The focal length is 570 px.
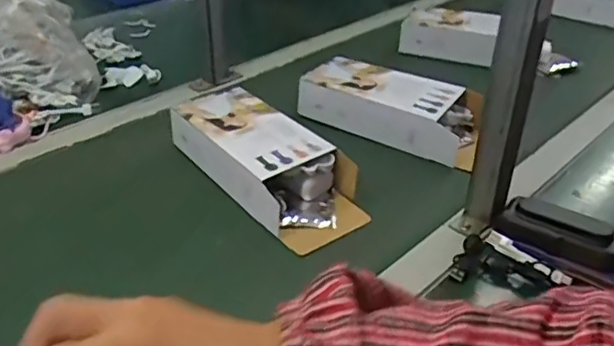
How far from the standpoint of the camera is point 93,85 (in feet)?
2.566

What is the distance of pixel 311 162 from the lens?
0.582m

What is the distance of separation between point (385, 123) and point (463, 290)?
25.7cm

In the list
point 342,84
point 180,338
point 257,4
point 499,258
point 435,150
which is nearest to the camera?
point 180,338

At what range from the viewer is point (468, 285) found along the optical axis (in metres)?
0.505

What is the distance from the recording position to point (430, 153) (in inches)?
26.53

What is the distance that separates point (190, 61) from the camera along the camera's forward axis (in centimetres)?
102.4

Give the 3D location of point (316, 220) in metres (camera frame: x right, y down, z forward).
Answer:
(0.009, 0.048, 0.575)

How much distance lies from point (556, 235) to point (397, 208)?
225 millimetres

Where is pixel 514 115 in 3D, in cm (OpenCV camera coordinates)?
(19.3, -5.3, 53.2)

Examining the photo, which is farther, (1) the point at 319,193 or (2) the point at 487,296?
(1) the point at 319,193

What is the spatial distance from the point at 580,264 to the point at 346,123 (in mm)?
319

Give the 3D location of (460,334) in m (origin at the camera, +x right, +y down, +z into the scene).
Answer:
(0.079, 0.083, 0.295)

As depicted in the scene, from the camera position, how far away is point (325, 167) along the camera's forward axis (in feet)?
1.935

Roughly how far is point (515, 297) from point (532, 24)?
24.0 centimetres

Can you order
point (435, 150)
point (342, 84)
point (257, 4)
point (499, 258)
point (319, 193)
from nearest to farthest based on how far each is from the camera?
point (499, 258)
point (319, 193)
point (435, 150)
point (342, 84)
point (257, 4)

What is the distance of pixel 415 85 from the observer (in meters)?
0.724

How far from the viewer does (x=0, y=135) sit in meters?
0.667

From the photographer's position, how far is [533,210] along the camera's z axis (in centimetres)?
52.8

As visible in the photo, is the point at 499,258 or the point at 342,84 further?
the point at 342,84

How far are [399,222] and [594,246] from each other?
0.819 feet

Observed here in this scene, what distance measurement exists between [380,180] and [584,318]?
0.421 metres

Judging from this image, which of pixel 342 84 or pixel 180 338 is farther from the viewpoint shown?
pixel 342 84
